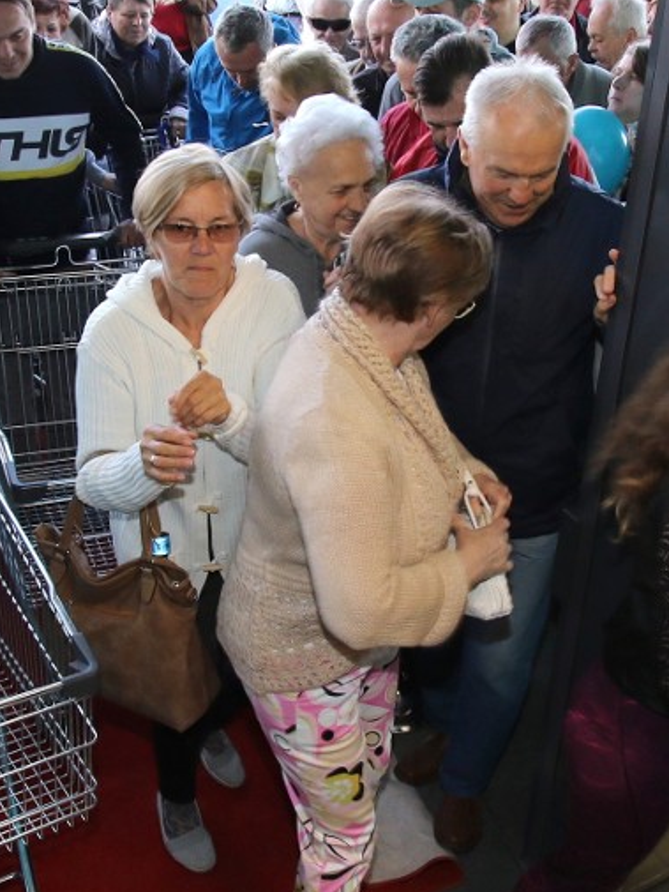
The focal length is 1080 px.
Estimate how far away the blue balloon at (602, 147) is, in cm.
336.9
